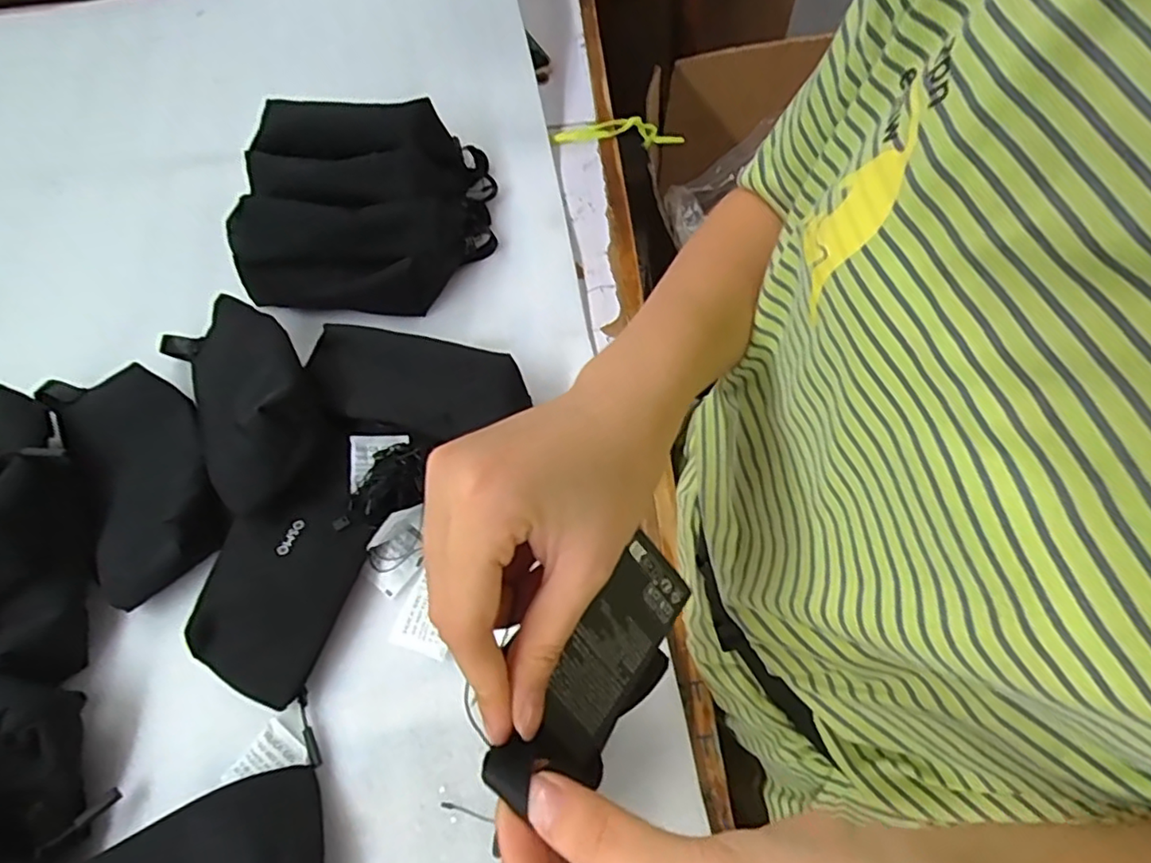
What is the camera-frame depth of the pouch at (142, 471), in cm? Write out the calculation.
Edges: (51, 380), (129, 611)
Actual size across the view: about 18.1 cm
Size in pixels = sqrt((129 - 51)^2 + (611 - 380)^2) = 244 px
Focal length: about 610 px
Depth = focal length * actual size / size in pixels = 610 * 18.1 / 244 = 45.2 cm
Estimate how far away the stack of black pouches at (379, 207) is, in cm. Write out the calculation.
Edges: (227, 241), (498, 241)
Actual size across the view: about 24.0 cm
Size in pixels = 498 - 227 = 271 px
Depth = focal length * actual size / size in pixels = 610 * 24.0 / 271 = 54.0 cm
